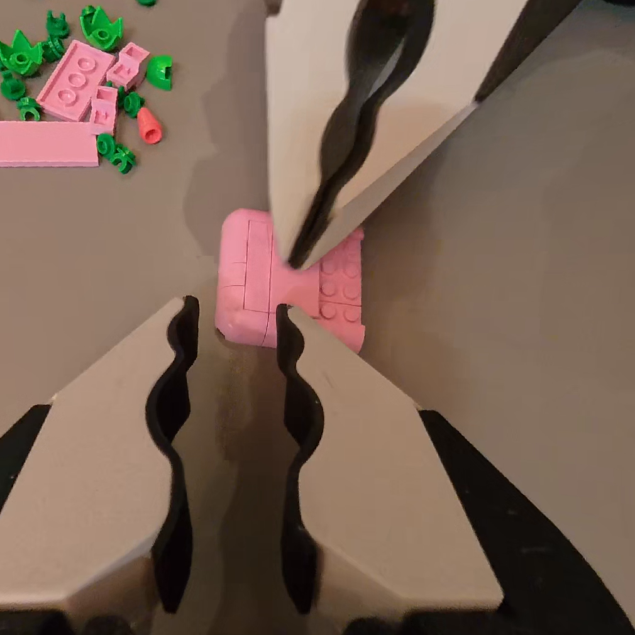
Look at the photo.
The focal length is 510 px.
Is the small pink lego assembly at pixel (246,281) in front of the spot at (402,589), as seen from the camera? nope
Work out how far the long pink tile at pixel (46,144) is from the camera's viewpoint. approximately 16 cm
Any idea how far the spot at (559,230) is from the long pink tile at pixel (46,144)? approximately 20 cm
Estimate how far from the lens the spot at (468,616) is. approximately 6 cm
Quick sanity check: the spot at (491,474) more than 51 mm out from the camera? yep
